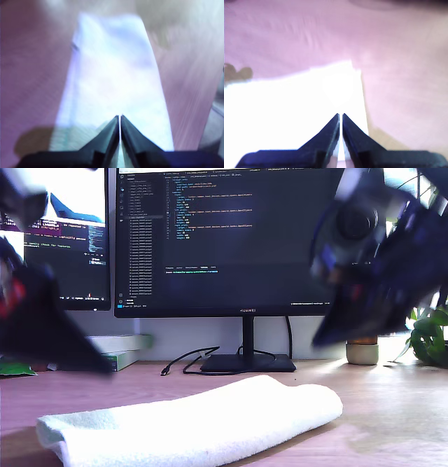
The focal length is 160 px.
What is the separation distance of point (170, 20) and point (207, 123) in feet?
0.75

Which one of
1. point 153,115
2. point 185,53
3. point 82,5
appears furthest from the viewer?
point 82,5

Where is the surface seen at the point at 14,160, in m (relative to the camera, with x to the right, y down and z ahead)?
(-0.103, 0.078, 0.164)

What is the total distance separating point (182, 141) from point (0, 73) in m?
0.26

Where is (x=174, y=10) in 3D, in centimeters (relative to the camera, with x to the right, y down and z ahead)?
(13.7, -17.2, 36.3)

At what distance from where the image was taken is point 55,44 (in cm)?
26.4

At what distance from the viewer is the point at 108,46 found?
27.2cm

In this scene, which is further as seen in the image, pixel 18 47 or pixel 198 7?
pixel 198 7

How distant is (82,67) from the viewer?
241mm

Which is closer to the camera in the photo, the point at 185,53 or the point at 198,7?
the point at 185,53

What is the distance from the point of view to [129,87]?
229 millimetres

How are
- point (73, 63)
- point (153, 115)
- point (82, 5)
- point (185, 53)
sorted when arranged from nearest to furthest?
point (153, 115), point (73, 63), point (185, 53), point (82, 5)

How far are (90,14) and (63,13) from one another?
53 millimetres

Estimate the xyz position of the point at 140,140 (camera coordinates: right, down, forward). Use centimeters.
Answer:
(1.5, 3.1, 8.9)

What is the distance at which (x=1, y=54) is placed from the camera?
24.0 cm

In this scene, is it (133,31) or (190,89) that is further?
(133,31)

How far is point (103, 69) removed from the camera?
0.24 metres

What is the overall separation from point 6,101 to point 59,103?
0.07m

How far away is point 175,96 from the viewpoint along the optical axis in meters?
0.23

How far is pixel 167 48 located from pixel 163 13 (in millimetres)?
112

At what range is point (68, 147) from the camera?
0.18 metres

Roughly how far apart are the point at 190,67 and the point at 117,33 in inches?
5.58

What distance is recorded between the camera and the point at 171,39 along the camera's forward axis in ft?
1.00
